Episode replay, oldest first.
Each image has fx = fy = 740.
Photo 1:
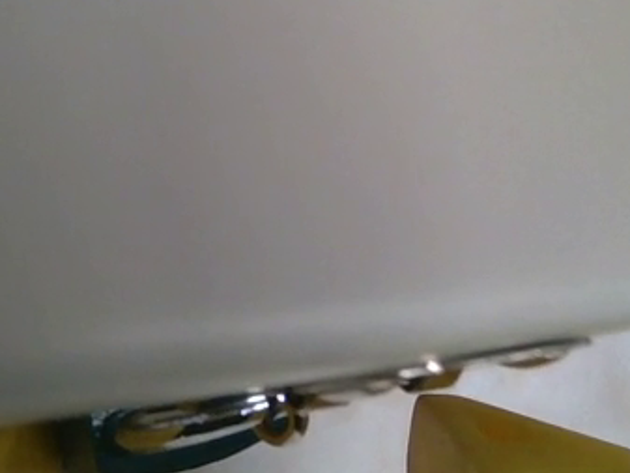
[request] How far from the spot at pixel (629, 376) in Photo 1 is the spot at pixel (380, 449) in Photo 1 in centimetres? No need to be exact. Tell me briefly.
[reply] The distance is about 8 cm.
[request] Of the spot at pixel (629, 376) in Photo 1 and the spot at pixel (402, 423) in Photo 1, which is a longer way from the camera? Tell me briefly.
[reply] The spot at pixel (629, 376) in Photo 1, I'd say.
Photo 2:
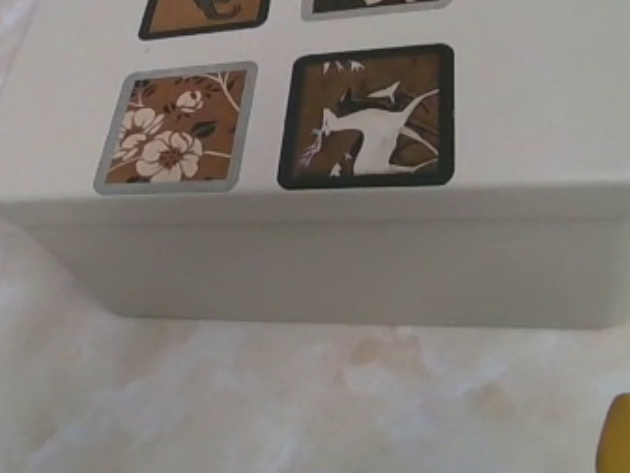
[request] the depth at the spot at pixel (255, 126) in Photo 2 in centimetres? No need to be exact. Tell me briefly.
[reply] Estimated at 18 cm.
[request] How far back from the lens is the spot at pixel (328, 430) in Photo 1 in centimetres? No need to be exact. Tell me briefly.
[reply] 13 cm or so.
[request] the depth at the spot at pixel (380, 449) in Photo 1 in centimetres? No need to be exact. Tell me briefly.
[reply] Close to 14 cm.
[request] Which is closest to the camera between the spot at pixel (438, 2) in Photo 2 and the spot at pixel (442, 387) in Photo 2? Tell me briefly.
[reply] It looks like the spot at pixel (438, 2) in Photo 2 is nearer.
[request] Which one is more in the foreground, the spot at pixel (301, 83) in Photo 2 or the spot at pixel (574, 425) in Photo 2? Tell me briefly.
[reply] The spot at pixel (301, 83) in Photo 2.
